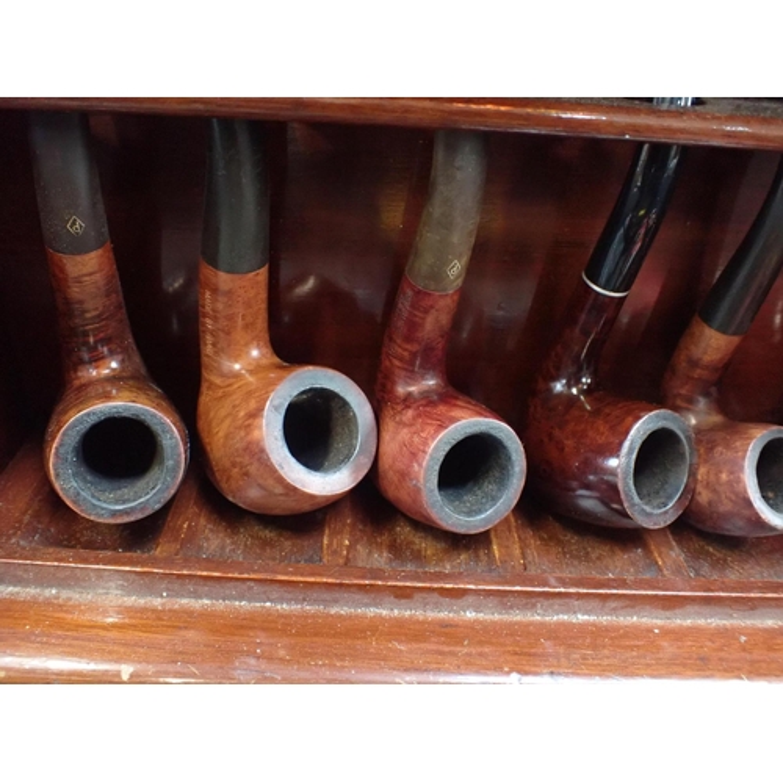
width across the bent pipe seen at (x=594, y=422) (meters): 0.042
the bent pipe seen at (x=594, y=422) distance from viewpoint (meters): 0.332
